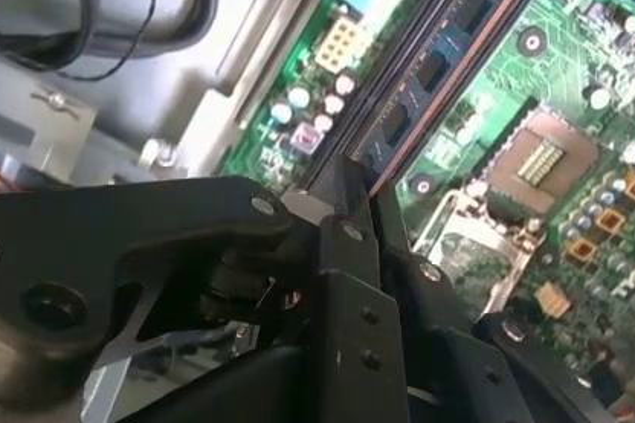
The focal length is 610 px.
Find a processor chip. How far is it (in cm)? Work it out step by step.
Pixel: (545, 158)
Endpoints: (515, 199), (570, 128)
Size in the image = sqrt((570 - 515)**2 + (199 - 128)**2) = 90 px
Physical size ~ 3.8 cm
Depth = focal length * physical size / size in the image = 610 * 3.8 / 90 = 25.8 cm
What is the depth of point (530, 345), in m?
0.11
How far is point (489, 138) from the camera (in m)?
0.26
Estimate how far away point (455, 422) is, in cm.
8.2
